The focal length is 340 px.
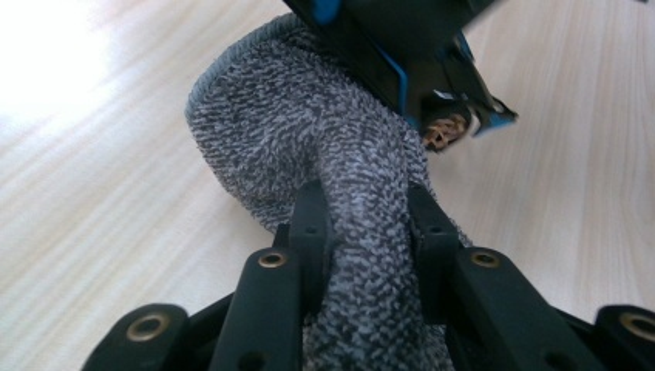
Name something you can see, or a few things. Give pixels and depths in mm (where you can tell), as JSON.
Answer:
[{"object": "bunched grey speckled cloth", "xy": [340, 155], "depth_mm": 77}, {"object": "car", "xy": [402, 47]}]

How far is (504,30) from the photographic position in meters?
0.255

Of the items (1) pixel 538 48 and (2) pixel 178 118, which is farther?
(1) pixel 538 48

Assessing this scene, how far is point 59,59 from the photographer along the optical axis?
0.185 meters

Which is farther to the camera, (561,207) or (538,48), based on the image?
(538,48)

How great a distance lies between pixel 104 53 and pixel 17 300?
13.6cm

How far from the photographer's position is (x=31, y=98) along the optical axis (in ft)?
0.560

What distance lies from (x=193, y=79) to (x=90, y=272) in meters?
0.113

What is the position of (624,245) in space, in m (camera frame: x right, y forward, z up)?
(0.157, 0.176, -0.031)

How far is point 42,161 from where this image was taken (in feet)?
0.509

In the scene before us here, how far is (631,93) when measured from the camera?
239 millimetres

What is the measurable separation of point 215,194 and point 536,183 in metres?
0.174

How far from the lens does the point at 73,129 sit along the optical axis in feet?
0.543

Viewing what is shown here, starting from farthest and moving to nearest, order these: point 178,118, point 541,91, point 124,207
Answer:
point 541,91, point 178,118, point 124,207

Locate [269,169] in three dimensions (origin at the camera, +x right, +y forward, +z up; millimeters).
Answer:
(-16, 92, 5)

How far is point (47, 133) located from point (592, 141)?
30.8 centimetres

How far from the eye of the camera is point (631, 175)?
0.657 feet

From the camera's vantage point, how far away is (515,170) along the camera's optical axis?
190 mm
